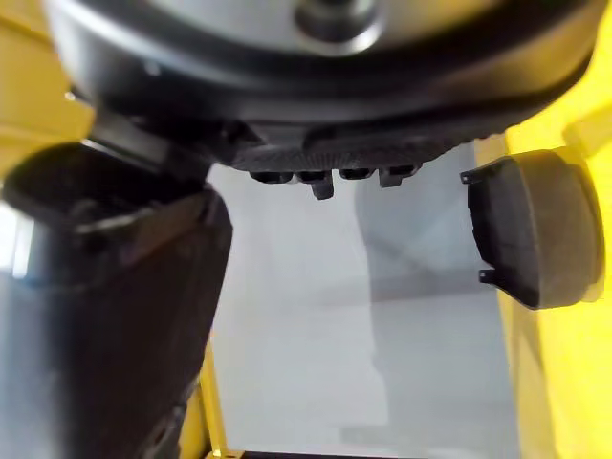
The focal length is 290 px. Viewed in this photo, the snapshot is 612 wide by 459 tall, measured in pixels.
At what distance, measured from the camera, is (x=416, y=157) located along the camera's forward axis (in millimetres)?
75

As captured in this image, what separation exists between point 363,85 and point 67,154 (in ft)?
0.172

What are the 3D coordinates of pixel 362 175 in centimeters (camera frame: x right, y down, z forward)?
(1.8, -2.1, 10.0)

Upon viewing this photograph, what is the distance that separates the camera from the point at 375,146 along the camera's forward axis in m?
0.065

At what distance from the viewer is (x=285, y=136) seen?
60 millimetres

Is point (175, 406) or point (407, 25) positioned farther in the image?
point (175, 406)

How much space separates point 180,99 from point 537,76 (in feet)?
0.205

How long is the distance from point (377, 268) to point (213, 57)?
2.593 feet

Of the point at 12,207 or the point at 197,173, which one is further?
the point at 197,173

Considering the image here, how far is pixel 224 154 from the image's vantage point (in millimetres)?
65

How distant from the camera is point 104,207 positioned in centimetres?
4.7

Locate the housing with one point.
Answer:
(530, 230)

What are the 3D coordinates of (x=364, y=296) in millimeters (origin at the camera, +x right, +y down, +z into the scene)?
(146, 170, 795)

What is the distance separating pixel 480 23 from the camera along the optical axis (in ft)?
0.143

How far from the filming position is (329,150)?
0.220 feet

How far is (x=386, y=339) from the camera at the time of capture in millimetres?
788

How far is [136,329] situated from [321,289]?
2.484 ft
